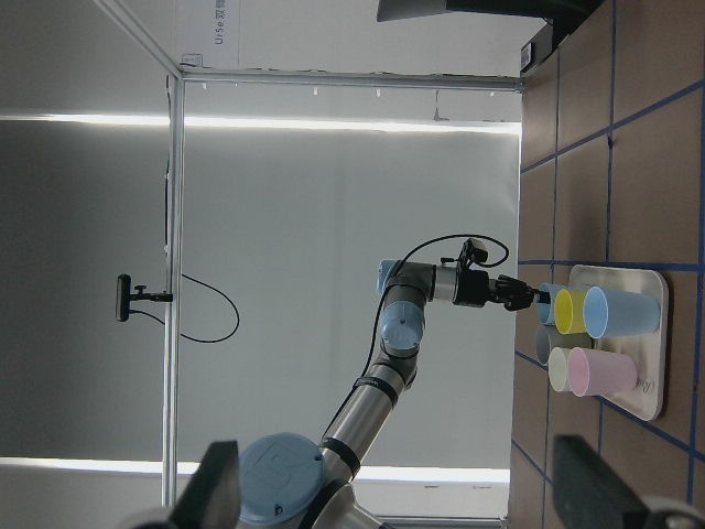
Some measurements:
Operator: Next: depth of the point at <88, 332> minus depth of the point at <174, 301>. Use metres.
Robot: 1.23
Operator: Tell me how far into the scene the point at <29, 274> sits, measured from the camera. Use metres.
Robot: 2.57
Operator: How far from the camera would you say the point at <335, 331> is? Use metres.
Robot: 2.57
Operator: I want to know how far the point at <10, 388> is from the camera. Use metres.
Robot: 2.59
